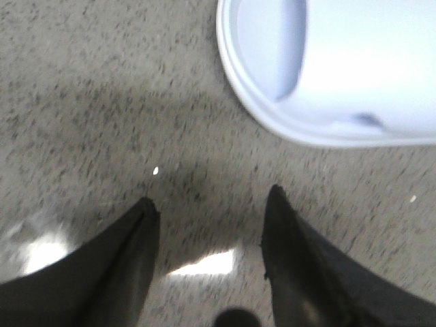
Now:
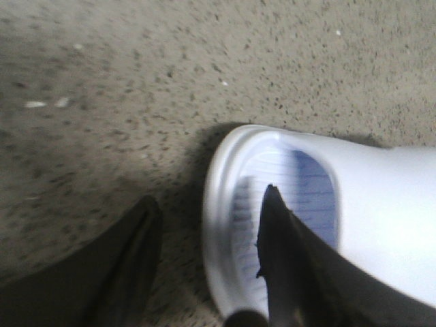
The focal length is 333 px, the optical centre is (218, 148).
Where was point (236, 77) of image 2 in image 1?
out of view
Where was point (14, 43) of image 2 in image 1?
out of view
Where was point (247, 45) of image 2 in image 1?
out of view
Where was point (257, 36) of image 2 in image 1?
out of view
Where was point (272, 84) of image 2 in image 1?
out of view
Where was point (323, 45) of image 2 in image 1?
out of view
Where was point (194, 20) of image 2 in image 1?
out of view
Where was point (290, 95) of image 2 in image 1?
out of view
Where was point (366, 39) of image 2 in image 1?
out of view
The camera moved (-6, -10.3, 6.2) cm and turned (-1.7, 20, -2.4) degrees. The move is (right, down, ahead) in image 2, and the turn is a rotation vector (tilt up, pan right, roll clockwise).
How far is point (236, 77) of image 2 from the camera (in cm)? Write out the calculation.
Match in image 1: out of view, so can't triangulate
Depth by eye ≈ 16.2 cm
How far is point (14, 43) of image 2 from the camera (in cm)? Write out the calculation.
Match in image 1: out of view, so can't triangulate
Depth by eye ≈ 11.5 cm
